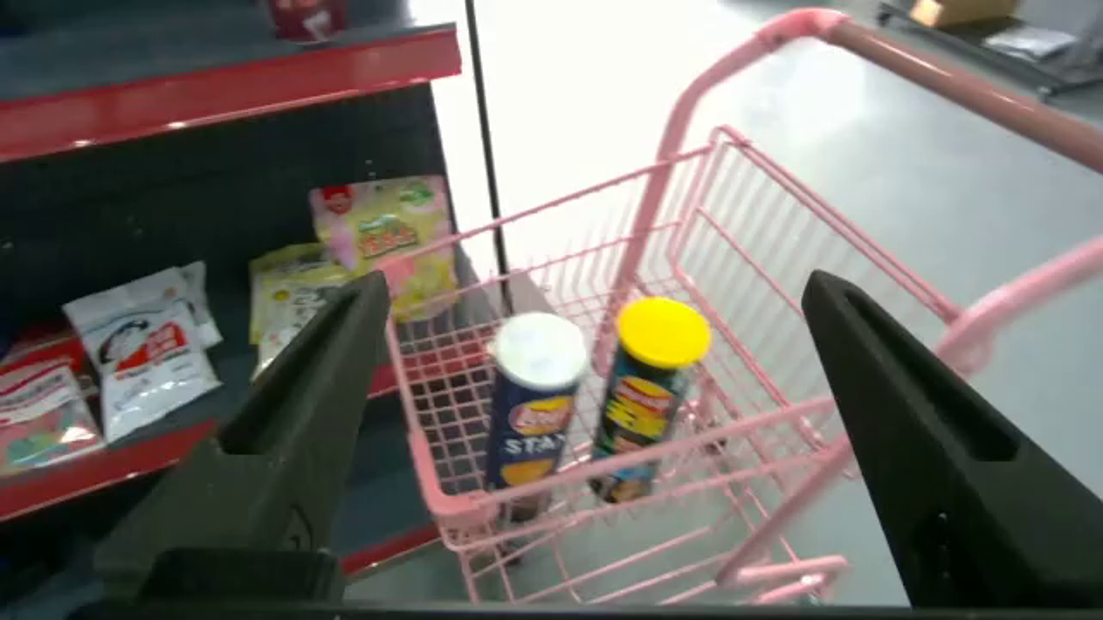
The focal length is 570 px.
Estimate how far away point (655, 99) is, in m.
2.444
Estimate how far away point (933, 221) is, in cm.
190.4
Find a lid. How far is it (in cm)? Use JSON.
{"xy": [660, 326], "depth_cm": 39.2}
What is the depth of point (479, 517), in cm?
40.8
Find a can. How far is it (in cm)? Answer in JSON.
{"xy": [542, 355], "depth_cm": 36.9}
